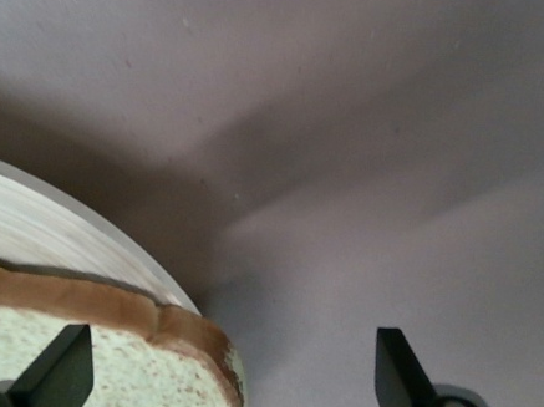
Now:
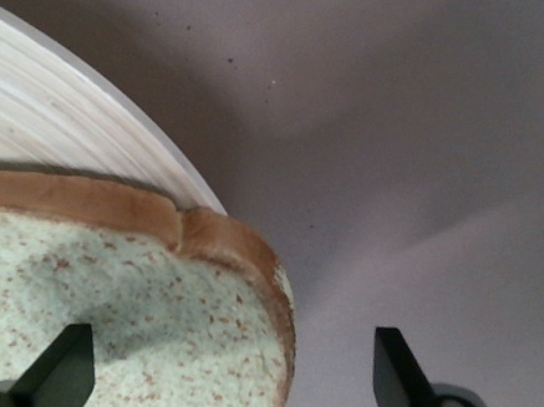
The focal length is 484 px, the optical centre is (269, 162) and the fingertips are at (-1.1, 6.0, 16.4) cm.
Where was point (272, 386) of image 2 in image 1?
out of view
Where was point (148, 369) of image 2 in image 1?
out of view
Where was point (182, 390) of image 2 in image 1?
out of view
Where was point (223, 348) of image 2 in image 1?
out of view
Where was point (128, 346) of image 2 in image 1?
[120, 406]
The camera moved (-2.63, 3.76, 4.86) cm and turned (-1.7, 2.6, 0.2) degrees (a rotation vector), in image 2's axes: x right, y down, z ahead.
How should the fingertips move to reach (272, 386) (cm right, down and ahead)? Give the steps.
Match in image 1: out of view, so can't triangulate
Estimated depth ≈ 14.6 cm
Right of the camera = (x - centre x) × depth / focal length = (272 - 269) × 14.6 / 484 = 0.1 cm
Down from the camera = (y - centre y) × depth / focal length = (386 - 162) × 14.6 / 484 = 6.8 cm
Offset = (right, down, depth) - fingertips = (0.1, 6.8, 14.6) - (-1.1, 6.0, 16.4) = (1.2, 0.8, -1.8) cm
Would closing now pinch that exact spot? yes
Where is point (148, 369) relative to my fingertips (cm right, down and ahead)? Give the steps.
Match in image 1: out of view, so can't triangulate
Estimated depth ≈ 15.2 cm
Right of the camera = (x - centre x) × depth / focal length = (148 - 269) × 15.2 / 484 = -3.8 cm
Down from the camera = (y - centre y) × depth / focal length = (369 - 162) × 15.2 / 484 = 6.5 cm
Offset = (right, down, depth) - fingertips = (-3.8, 6.5, 15.2) - (-1.1, 6.0, 16.4) = (-2.7, 0.5, -1.2) cm
Would closing now pinch that exact spot? maybe
